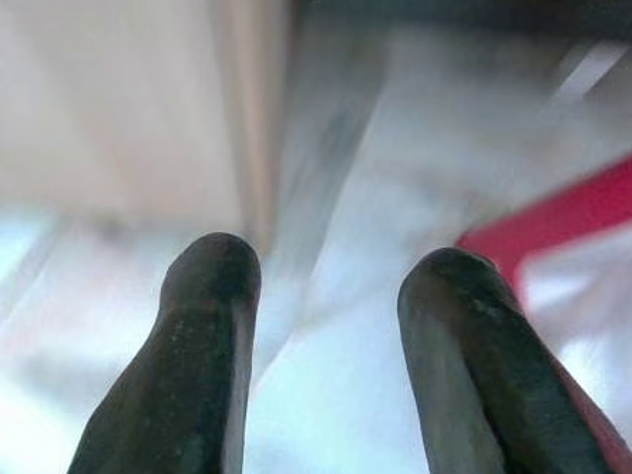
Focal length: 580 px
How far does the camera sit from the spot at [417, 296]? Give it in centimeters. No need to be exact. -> approx. 10 centimeters
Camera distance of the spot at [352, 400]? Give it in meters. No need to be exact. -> approx. 0.63 meters
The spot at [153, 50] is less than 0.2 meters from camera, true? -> no
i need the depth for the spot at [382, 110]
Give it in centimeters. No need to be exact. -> approx. 80 centimeters
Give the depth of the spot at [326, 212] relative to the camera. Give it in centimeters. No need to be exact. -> approx. 72 centimeters
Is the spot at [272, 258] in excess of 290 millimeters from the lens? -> yes
